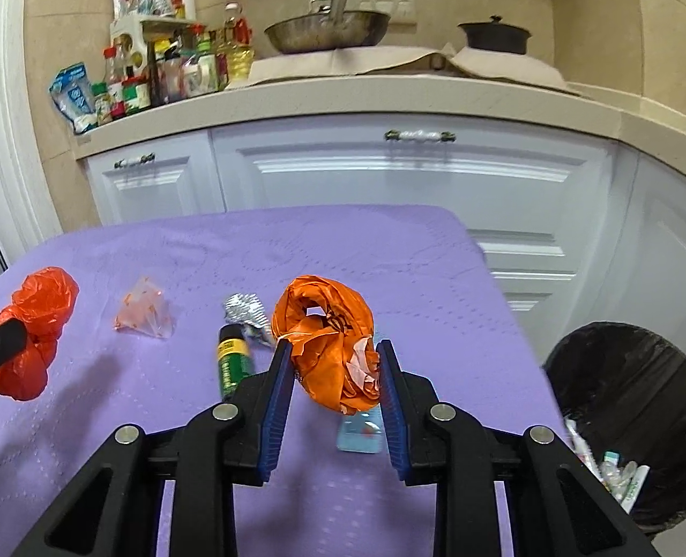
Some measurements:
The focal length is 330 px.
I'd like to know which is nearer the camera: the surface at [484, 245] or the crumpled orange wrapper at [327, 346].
the crumpled orange wrapper at [327, 346]

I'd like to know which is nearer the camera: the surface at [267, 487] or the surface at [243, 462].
the surface at [243, 462]

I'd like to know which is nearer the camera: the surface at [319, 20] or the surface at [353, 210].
the surface at [353, 210]

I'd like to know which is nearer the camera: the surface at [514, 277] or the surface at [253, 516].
the surface at [253, 516]

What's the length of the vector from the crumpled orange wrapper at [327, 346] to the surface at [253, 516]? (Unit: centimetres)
about 10.6cm

